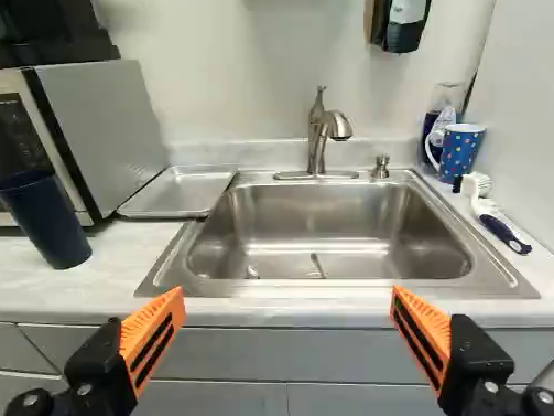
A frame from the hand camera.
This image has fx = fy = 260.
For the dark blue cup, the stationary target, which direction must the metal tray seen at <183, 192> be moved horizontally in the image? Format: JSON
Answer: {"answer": "left"}
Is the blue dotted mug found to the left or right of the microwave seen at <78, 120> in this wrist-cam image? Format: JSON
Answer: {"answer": "right"}
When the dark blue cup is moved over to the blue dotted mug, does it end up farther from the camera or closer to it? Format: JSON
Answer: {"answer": "farther"}
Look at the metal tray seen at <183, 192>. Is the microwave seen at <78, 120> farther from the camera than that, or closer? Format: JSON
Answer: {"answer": "closer"}
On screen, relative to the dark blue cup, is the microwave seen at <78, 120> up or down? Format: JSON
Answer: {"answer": "up"}
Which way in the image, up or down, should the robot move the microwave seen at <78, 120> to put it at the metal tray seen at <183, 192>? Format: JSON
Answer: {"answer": "down"}
